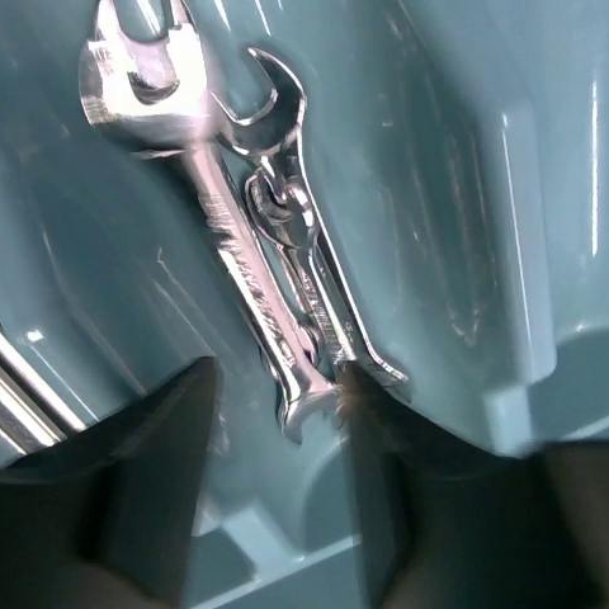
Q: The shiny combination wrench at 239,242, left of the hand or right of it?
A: Left
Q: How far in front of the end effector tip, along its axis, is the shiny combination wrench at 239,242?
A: 5.1 centimeters
